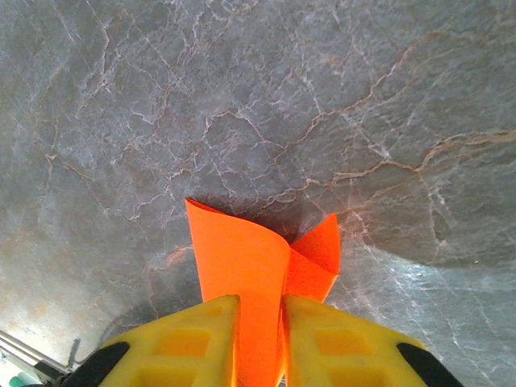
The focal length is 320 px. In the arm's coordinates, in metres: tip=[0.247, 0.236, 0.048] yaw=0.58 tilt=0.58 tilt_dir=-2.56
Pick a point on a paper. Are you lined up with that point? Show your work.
Paper: at (242, 250)
Spot straight below the gripper: (307, 256)
Gap right in the picture ~ -0.028 m
Gap up in the picture ~ -0.006 m
Picture right, in the arm's axes = (cos(yaw), sin(yaw)) = (cos(0.58), sin(0.58)) = (0.836, 0.548)
Picture up, in the arm's axes = (-sin(yaw), cos(yaw)) = (-0.548, 0.836)
Move = gap right * picture right + gap up * picture up = -0.028 * (0.836, 0.548) + (-0.006) * (-0.548, 0.836) = (-0.020, -0.020) m
Goal = tip + move = (0.247, 0.236) + (-0.020, -0.020) = (0.227, 0.216) m
Length of the move = sqrt((-0.020)**2 + (-0.020)**2) = 0.028 m
Lined up (within 0.02 m)? 0.028 >= 0.02, so no
